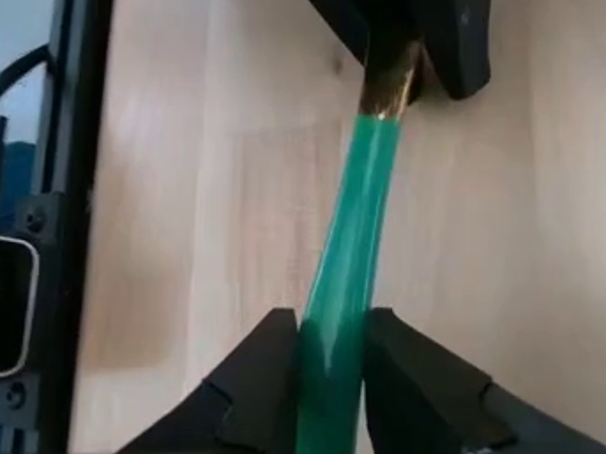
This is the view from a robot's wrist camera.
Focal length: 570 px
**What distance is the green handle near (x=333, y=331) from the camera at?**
Roughly 10.4 centimetres from the viewpoint.

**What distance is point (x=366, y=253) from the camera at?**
Roughly 11.0 centimetres from the viewpoint.

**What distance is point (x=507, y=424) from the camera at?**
Roughly 6.3 centimetres from the viewpoint.

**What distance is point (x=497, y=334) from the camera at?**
Roughly 12.6 centimetres from the viewpoint.

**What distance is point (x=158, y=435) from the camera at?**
Roughly 6.0 centimetres from the viewpoint.

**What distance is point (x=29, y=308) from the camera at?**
Roughly 17.9 centimetres from the viewpoint.

